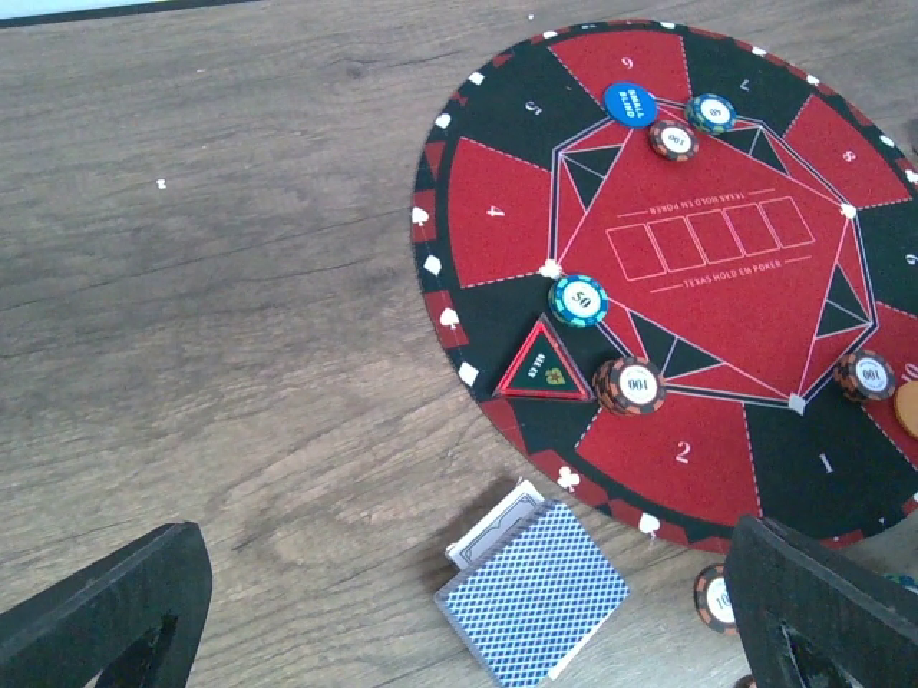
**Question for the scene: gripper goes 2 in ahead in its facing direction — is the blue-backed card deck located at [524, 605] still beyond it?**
yes

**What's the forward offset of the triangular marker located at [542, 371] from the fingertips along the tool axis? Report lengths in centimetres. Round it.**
27

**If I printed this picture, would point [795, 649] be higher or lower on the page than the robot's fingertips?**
lower

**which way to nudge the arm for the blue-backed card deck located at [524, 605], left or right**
right

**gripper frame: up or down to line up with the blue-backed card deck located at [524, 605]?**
down

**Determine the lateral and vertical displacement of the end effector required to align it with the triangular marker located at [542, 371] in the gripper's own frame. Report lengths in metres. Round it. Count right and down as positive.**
(0.05, 0.10)

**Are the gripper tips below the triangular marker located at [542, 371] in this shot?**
yes

